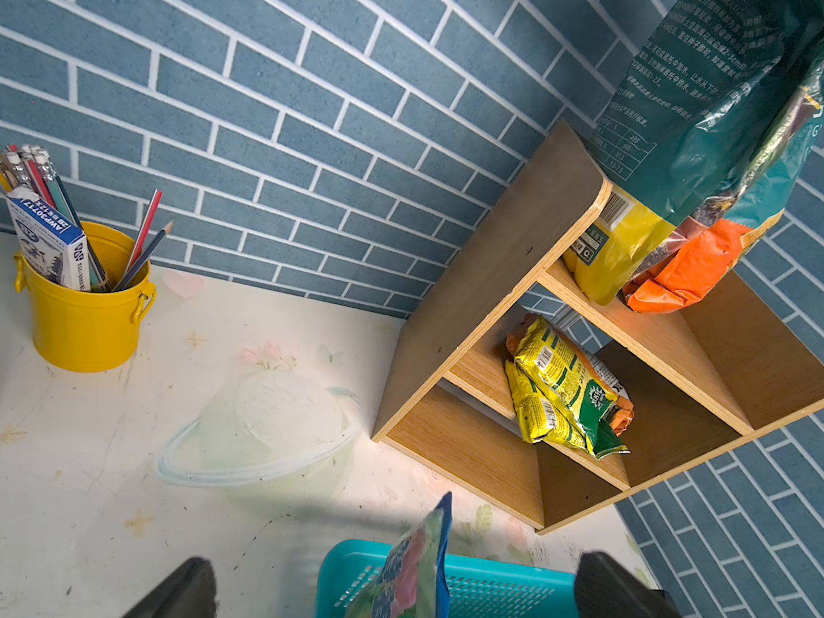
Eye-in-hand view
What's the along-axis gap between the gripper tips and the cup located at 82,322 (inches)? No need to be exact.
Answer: 11 inches
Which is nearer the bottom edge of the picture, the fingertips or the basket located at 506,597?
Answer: the basket located at 506,597
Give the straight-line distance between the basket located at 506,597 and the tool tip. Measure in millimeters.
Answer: 409 millimeters
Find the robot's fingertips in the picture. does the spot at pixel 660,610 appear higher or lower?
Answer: lower
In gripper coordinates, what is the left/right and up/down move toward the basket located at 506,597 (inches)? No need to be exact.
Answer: right: 5 inches / down: 13 inches
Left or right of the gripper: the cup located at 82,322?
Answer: left
